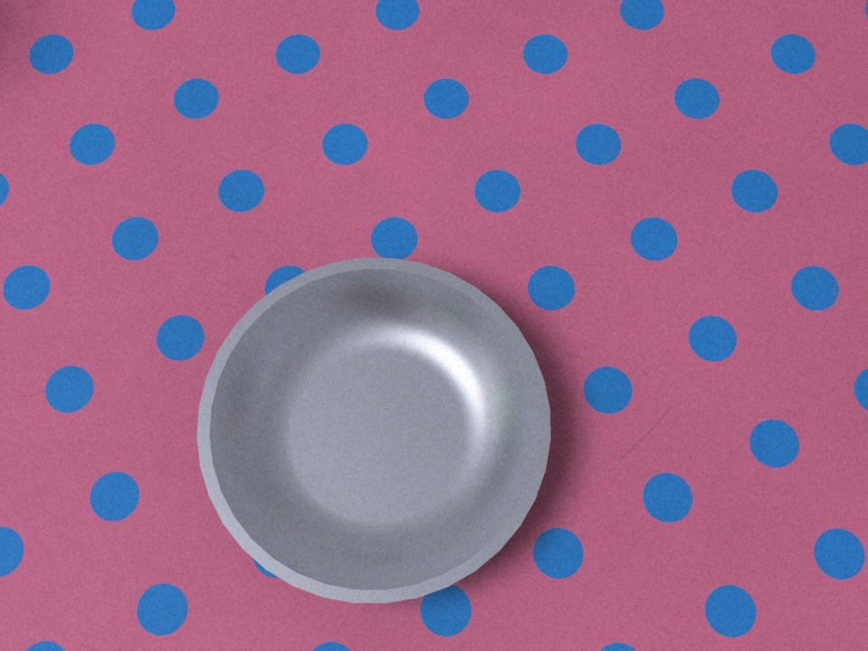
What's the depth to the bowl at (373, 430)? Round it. ~31 cm
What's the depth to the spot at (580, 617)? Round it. ~30 cm
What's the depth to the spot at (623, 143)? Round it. ~34 cm
